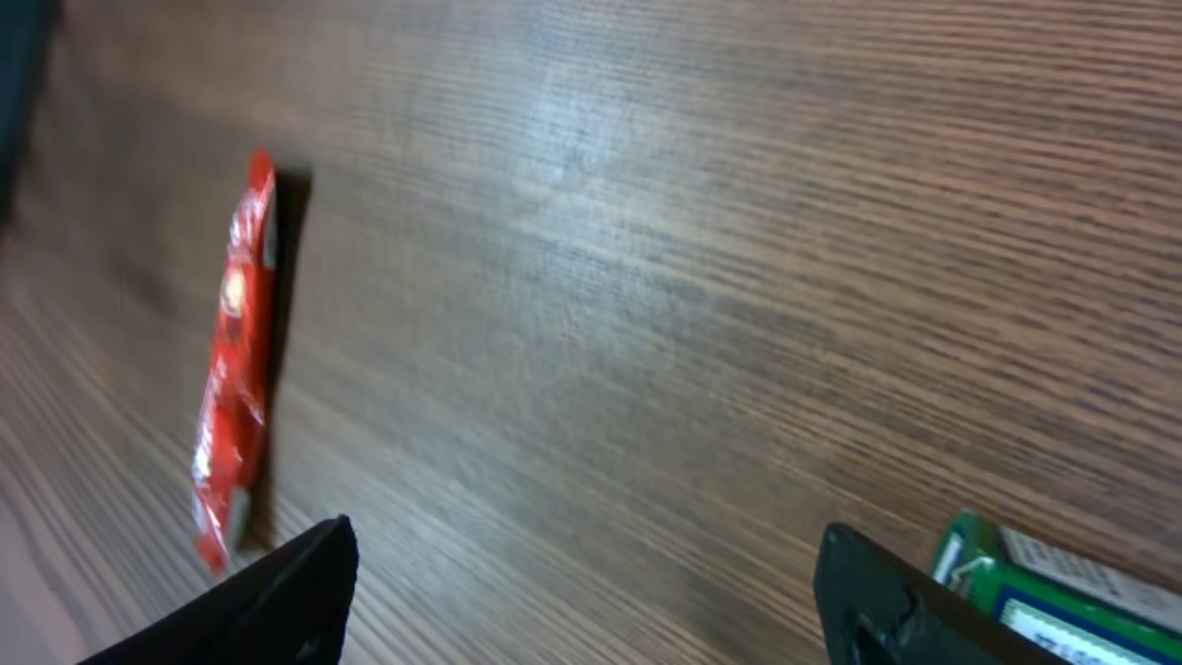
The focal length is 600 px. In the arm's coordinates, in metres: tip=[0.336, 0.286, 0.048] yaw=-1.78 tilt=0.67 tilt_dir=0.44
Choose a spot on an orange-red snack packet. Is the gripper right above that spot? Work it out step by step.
Orange-red snack packet: at (231, 425)
Going straight down, the gripper lands at: (689, 493)
Error right in the image ~ -0.168 m
Error up in the image ~ 0.009 m
Image right, in the arm's axes = (cos(yaw), sin(yaw)) = (cos(-1.78), sin(-1.78)) = (-0.208, -0.978)
Image up, in the arm's axes = (-sin(yaw), cos(yaw)) = (0.978, -0.208)
Move = error right * image right + error up * image up = -0.168 * (-0.208, -0.978) + 0.009 * (0.978, -0.208) = (0.044, 0.162) m
Target = tip + move = (0.336, 0.286) + (0.044, 0.162) = (0.380, 0.448) m
Distance to move = sqrt(0.044**2 + 0.162**2) = 0.168 m
Lined up (within 0.02 m)? 0.168 >= 0.02, so no
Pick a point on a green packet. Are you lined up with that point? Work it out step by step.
Green packet: at (1081, 608)
Going straight down, the gripper lands at: (689, 493)
Error right in the image ~ 0.073 m
Error up in the image ~ -0.011 m
Image right, in the arm's axes = (cos(yaw), sin(yaw)) = (cos(-1.78), sin(-1.78)) = (-0.208, -0.978)
Image up, in the arm's axes = (-sin(yaw), cos(yaw)) = (0.978, -0.208)
Move = error right * image right + error up * image up = 0.073 * (-0.208, -0.978) + (-0.011) * (0.978, -0.208) = (-0.026, -0.069) m
Target = tip + move = (0.336, 0.286) + (-0.026, -0.069) = (0.310, 0.217) m
Distance to move = sqrt((-0.026)**2 + (-0.069)**2) = 0.074 m
Lined up (within 0.02 m)? 0.074 >= 0.02, so no
